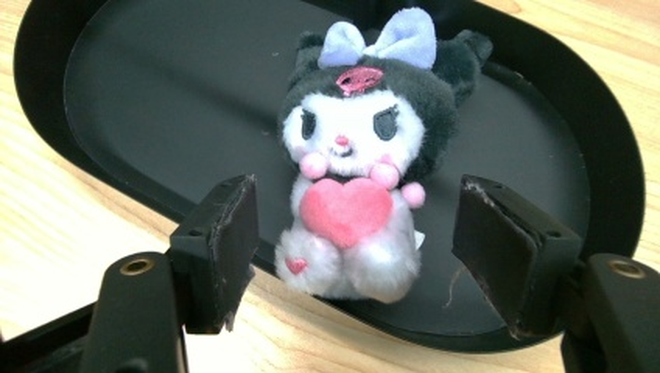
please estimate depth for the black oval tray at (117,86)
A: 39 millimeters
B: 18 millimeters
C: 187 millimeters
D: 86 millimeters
C: 187 millimeters
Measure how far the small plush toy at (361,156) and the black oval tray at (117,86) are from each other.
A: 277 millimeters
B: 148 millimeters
B: 148 millimeters
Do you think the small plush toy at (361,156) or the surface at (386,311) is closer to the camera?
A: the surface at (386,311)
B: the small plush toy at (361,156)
B: the small plush toy at (361,156)
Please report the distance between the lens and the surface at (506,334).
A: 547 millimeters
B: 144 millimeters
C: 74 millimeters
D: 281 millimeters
B: 144 millimeters
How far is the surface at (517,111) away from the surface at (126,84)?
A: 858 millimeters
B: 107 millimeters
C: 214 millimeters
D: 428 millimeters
C: 214 millimeters
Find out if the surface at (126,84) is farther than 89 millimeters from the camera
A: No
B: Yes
B: Yes
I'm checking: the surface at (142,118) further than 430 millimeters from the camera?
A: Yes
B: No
B: No
